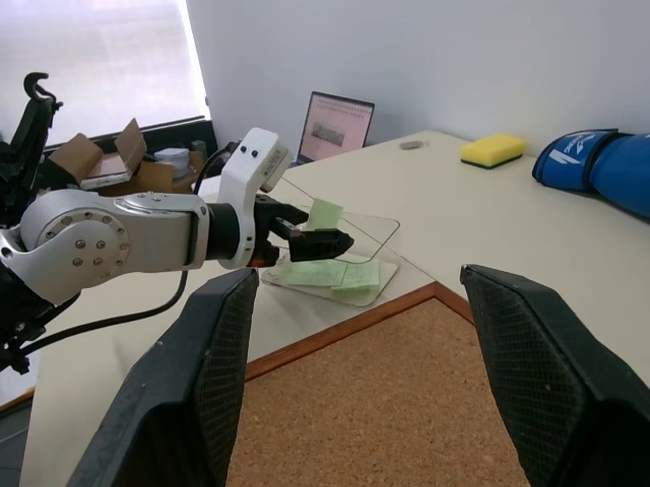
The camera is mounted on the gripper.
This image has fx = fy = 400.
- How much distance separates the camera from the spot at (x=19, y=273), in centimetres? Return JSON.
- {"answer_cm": 24.6}
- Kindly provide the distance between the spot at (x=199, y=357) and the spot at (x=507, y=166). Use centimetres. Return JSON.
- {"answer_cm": 74.1}
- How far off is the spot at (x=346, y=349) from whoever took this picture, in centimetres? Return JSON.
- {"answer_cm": 33.9}
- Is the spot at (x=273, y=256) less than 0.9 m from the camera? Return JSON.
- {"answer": true}
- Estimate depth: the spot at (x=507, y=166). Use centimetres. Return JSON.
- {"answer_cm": 69.7}
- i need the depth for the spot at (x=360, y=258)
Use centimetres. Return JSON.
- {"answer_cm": 46.9}
